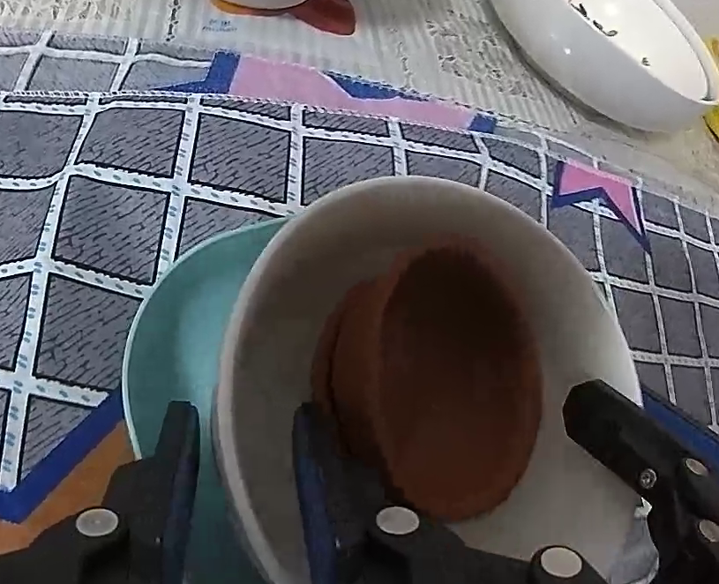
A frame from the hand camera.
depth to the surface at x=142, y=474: 85 mm
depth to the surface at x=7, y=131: 173 mm
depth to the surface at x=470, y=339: 127 mm
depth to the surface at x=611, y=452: 132 mm
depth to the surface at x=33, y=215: 159 mm
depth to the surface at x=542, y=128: 300 mm
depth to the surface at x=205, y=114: 198 mm
